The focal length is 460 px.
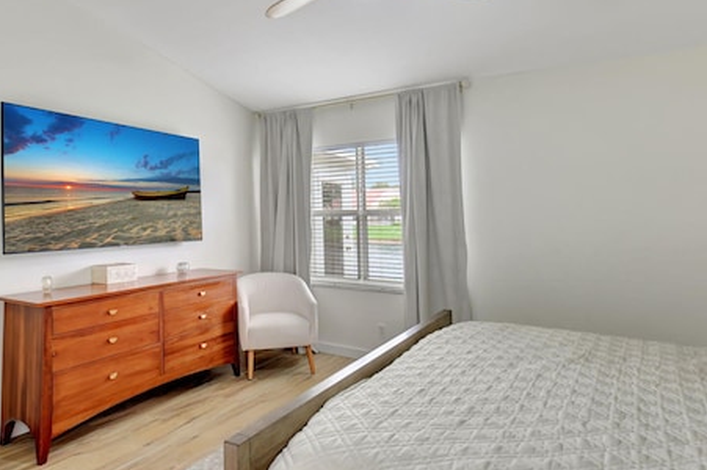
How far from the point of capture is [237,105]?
4.36 m

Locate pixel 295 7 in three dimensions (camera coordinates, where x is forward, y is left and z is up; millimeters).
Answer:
(2197, 285, 1097)

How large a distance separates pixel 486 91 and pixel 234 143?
7.50ft

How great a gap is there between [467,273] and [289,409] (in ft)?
8.36

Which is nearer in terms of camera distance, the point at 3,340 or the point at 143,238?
the point at 3,340

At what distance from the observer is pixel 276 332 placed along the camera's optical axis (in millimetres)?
3570

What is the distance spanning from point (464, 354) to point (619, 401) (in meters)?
0.59

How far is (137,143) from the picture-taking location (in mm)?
3303

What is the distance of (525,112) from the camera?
349 cm

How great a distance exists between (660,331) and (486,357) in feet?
6.15

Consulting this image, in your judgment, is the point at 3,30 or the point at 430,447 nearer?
the point at 430,447

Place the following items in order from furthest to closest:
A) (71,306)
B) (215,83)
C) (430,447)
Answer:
(215,83)
(71,306)
(430,447)

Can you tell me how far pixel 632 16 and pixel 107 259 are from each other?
12.0 feet

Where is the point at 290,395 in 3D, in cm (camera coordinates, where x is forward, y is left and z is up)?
(325, 46, -116)

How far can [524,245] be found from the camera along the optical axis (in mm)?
3521

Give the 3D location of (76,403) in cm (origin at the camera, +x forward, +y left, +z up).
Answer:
(246, 157, -95)

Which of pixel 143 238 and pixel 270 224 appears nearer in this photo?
pixel 143 238

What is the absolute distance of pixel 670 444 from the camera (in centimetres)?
131

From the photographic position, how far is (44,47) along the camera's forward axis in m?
2.78

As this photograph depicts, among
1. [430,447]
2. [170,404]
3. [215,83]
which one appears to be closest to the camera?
[430,447]

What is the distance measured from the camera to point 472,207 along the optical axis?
12.1ft

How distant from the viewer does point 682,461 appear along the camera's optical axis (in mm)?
1210

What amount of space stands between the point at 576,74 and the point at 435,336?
88.8 inches
